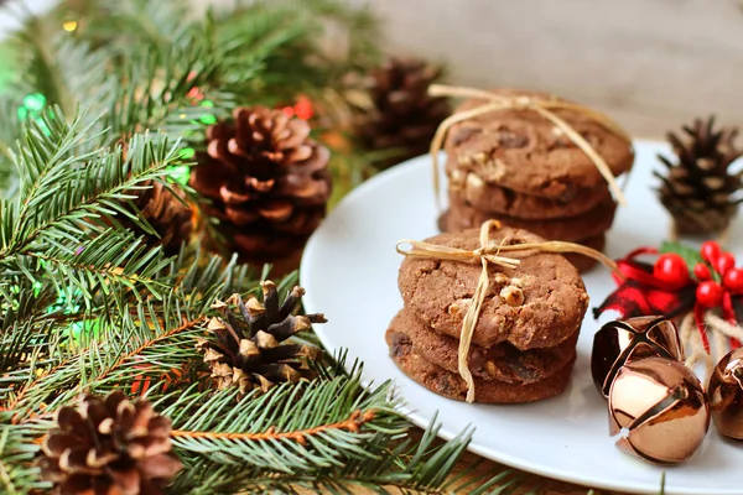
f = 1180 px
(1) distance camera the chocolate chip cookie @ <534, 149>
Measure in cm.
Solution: It's 42.1 centimetres away.
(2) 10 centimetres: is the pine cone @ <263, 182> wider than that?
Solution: No.
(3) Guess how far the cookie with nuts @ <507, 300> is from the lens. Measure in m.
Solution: Estimated at 0.353 metres.
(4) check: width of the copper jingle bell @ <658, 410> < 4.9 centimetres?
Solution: Yes.
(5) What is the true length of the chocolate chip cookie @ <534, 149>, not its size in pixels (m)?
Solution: Roughly 0.067 metres at its longest.
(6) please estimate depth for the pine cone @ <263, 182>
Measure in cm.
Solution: Somewhere near 42.1 centimetres.
